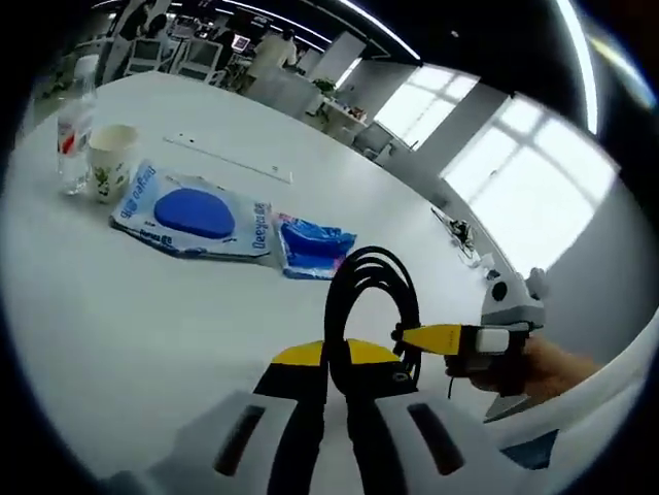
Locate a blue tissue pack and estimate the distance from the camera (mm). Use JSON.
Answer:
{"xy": [309, 248], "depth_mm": 316}

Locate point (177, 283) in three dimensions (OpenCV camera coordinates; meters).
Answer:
(-0.161, 0.039, 0.175)

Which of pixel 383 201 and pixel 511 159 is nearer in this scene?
pixel 383 201

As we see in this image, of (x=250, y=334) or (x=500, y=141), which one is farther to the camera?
(x=500, y=141)

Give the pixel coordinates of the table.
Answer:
(124, 309)

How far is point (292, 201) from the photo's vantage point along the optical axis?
39.9 cm

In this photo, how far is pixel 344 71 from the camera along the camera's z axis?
433.2cm

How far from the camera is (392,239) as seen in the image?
55.4 cm

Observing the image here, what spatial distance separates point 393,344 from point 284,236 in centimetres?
22.9

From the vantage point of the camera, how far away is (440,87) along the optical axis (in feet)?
8.754

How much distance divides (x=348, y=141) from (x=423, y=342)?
3.104 m

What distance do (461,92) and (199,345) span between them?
386.3cm

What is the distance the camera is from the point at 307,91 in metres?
1.277

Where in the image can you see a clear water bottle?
(70,144)

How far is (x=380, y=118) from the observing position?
3.827 m

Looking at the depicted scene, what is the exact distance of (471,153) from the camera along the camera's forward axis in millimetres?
2165

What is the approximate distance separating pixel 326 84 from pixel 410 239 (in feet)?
11.192

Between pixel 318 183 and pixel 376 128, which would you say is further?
pixel 376 128

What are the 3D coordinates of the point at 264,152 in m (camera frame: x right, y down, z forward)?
(-0.172, -0.222, 0.465)

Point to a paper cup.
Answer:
(110,160)

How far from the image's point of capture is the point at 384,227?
22.77 inches
